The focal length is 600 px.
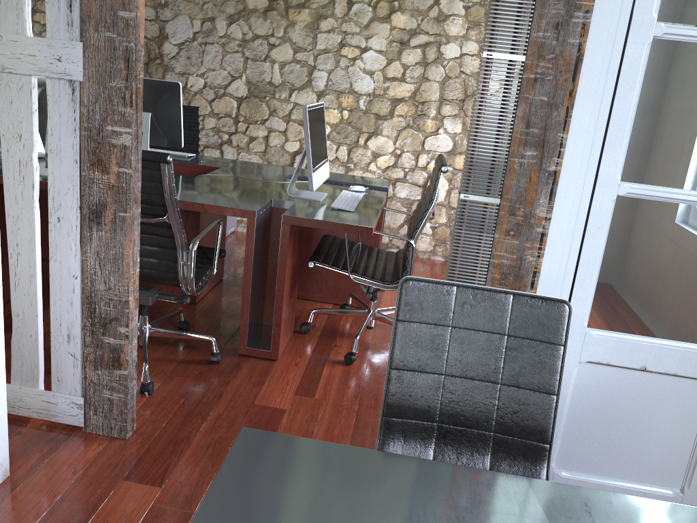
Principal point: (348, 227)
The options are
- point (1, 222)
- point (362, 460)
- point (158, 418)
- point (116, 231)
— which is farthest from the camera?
point (1, 222)

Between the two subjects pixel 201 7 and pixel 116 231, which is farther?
pixel 201 7

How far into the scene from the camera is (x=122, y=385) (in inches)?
85.5

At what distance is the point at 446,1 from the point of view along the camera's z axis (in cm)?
440

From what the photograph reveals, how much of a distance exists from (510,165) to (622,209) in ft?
1.13

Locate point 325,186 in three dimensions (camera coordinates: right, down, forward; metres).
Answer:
(-0.14, -0.24, 3.49)

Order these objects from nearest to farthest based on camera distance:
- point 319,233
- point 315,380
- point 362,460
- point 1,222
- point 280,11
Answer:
point 362,460
point 315,380
point 1,222
point 319,233
point 280,11

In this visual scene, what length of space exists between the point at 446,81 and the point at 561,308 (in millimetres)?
3334

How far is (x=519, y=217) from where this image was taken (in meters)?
1.75

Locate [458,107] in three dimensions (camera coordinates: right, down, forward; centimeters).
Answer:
(83, -91, 457)

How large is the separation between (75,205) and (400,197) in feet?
10.1

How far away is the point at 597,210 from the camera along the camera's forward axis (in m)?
1.72

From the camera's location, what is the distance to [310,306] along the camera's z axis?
143 inches

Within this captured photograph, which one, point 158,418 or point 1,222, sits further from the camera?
point 1,222

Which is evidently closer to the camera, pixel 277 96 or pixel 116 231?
pixel 116 231

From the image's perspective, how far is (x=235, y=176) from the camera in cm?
350

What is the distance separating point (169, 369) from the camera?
275 centimetres

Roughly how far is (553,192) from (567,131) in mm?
173

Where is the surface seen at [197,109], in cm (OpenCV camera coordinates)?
(-110, -86, 437)

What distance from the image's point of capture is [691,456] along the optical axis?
6.16 ft

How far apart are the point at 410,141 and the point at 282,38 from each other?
4.14ft

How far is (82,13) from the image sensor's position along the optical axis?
1.87 m

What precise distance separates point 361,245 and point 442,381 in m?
1.92
